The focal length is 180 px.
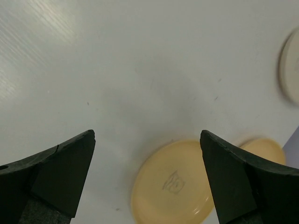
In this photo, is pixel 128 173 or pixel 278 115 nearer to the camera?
pixel 128 173

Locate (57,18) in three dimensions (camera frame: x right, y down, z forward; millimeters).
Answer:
(-126, -122, 239)

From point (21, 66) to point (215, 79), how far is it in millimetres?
318

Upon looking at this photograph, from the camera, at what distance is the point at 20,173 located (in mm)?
68

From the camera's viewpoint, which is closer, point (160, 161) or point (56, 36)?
point (56, 36)

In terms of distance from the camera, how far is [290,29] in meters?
0.42

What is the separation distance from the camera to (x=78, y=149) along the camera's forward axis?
117 millimetres

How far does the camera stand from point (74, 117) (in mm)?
270

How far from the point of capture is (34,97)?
9.63 inches

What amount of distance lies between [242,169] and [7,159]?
0.29 m

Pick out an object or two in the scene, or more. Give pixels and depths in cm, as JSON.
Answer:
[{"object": "pale orange plate", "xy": [173, 182], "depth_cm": 36.3}]

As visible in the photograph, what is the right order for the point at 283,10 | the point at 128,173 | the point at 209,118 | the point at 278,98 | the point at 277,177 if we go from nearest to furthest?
the point at 277,177 < the point at 128,173 < the point at 209,118 < the point at 283,10 < the point at 278,98

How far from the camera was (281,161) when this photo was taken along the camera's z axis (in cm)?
48.5

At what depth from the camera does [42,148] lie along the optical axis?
0.26 meters

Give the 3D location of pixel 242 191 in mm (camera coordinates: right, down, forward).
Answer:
(39, 35, 79)

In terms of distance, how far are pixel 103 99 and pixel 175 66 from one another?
0.14 metres

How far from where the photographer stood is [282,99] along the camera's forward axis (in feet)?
1.51
